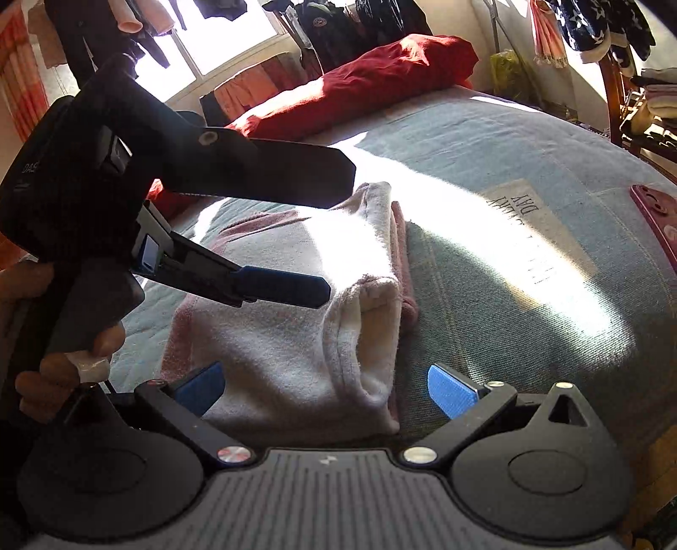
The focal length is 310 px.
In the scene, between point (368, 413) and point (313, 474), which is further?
point (368, 413)

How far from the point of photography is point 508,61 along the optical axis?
1440 mm

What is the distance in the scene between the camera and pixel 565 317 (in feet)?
0.56

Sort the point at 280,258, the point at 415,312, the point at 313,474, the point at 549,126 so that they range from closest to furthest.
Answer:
1. the point at 313,474
2. the point at 415,312
3. the point at 280,258
4. the point at 549,126

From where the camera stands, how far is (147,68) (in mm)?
1820

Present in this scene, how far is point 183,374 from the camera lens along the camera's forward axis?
0.798ft

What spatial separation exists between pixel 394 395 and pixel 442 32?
2703 millimetres

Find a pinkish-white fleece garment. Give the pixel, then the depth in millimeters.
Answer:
(274,339), 220 millimeters

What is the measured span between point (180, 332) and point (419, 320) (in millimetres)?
206

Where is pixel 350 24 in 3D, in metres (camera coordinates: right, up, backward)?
(0.133, 1.573, -1.361)

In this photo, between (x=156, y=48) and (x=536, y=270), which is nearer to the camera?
(x=536, y=270)

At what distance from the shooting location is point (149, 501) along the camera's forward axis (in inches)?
1.50

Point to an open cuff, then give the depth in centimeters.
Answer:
[372, 334], 18.9 centimeters

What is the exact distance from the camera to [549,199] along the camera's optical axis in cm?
24.5

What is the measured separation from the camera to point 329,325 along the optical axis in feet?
0.61

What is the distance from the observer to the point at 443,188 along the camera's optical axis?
0.33 m

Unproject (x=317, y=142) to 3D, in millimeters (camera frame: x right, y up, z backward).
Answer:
(-26, 364, -714)

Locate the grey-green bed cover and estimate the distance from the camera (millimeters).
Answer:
(486,296), 212 millimeters

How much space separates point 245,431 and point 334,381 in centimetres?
7.9

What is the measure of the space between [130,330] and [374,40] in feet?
7.35
